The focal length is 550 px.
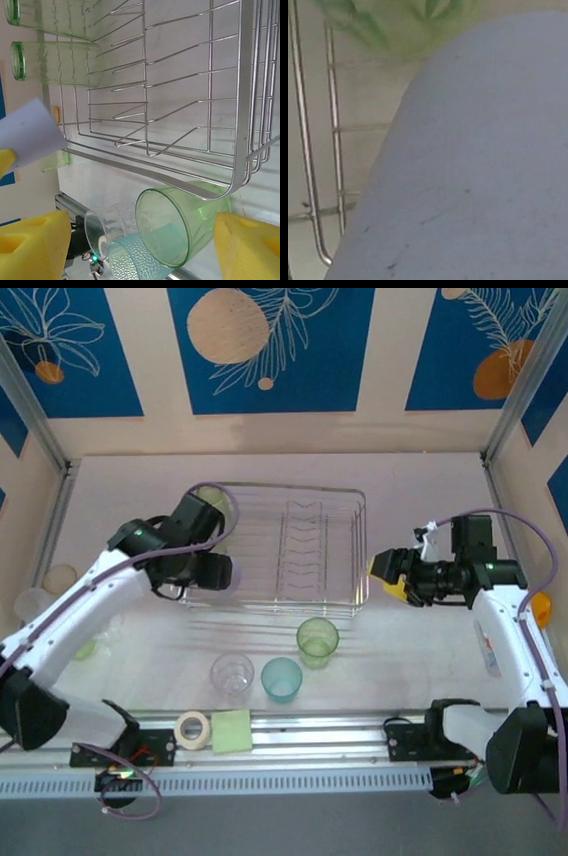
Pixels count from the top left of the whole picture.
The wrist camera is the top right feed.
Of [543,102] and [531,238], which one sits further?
[543,102]

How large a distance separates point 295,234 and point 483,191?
22.9 centimetres

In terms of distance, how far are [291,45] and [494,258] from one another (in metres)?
0.245

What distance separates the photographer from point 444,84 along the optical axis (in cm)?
10.8

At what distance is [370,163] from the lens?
0.286m

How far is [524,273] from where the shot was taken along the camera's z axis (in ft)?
0.207

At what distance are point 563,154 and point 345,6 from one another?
0.464 feet

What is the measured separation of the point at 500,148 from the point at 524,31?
4.6 cm

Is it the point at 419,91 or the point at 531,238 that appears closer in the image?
the point at 531,238

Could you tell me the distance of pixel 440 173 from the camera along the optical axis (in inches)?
3.20

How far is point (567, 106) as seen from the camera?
0.293ft

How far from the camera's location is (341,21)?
8.79 inches

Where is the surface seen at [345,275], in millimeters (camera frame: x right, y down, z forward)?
(-11, 19, 76)

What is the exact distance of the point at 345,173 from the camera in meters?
0.287

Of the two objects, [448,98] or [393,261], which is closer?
[393,261]

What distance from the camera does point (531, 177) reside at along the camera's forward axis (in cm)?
7.5

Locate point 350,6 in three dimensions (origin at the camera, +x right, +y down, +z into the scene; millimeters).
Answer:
(-27, -47, 202)
